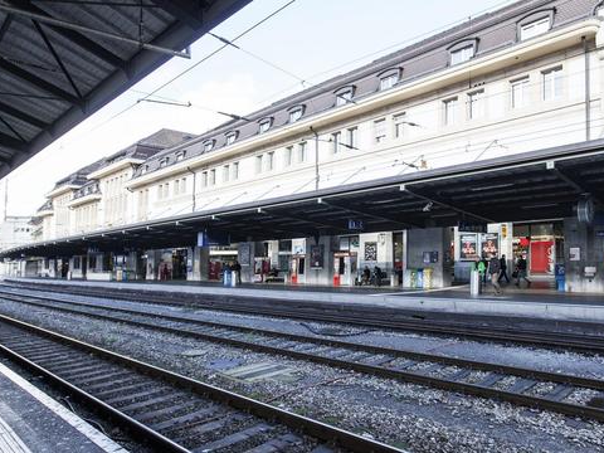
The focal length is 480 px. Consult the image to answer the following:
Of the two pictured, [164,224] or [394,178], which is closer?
[394,178]

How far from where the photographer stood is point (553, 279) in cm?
2962

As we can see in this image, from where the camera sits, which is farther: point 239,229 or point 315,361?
point 239,229

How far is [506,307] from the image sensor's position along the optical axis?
15429 millimetres

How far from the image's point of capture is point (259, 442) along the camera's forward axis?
4829 mm

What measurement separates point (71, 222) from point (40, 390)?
2854 inches

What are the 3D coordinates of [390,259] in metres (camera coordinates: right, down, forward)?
(5.96, 2.24, 32.08)

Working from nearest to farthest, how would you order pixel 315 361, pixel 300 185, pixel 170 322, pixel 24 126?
pixel 315 361 → pixel 24 126 → pixel 170 322 → pixel 300 185

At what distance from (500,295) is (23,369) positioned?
16.5 metres

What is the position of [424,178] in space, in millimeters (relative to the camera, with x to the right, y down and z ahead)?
(3882, -1533, 15137)

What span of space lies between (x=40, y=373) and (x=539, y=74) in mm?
23815

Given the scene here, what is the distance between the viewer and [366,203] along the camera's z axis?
756 inches

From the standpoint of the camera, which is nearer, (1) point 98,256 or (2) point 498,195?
(2) point 498,195

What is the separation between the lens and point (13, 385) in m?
6.76

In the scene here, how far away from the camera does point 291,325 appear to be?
13887mm

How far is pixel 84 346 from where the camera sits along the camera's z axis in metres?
9.74

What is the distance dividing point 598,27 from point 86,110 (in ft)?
68.2

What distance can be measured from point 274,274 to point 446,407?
99.0 feet

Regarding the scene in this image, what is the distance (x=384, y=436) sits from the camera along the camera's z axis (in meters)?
4.97

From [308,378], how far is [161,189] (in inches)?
1794

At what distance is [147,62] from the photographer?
26.9ft

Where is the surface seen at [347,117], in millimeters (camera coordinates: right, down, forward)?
(3010, -7137, 31264)

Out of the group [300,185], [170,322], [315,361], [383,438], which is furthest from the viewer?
[300,185]
